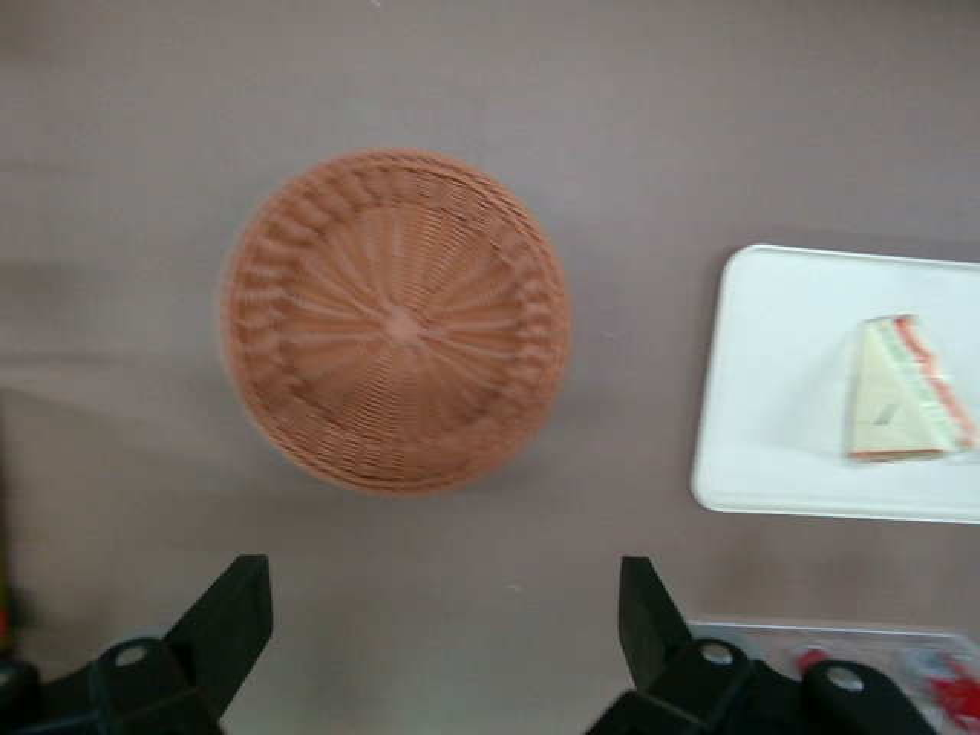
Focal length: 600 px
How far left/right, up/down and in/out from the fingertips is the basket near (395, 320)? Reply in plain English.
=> Should be 0.075 m left, 0.038 m up and 0.392 m forward.
